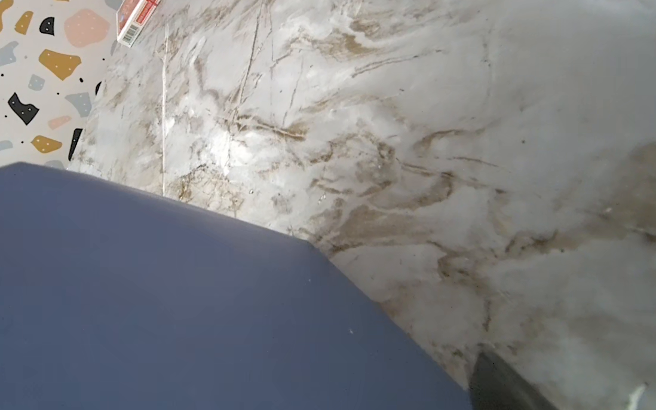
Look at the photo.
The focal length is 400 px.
Prompt: Check whether the spot at (60, 394) lies at a greater depth than the spot at (643, 214).
Response: no

Prompt: Check whether the spot at (466, 260) lies at a greater depth than the spot at (592, 274).
Response: yes

Prompt: Check whether the spot at (648, 407) lies at a greater depth than the spot at (459, 5).
Response: no

Prompt: Please compute the straight-line distance between the spot at (449, 150) and the spot at (643, 214).
Response: approx. 7 cm

Prompt: depth of the spot at (449, 150)
Response: approx. 19 cm

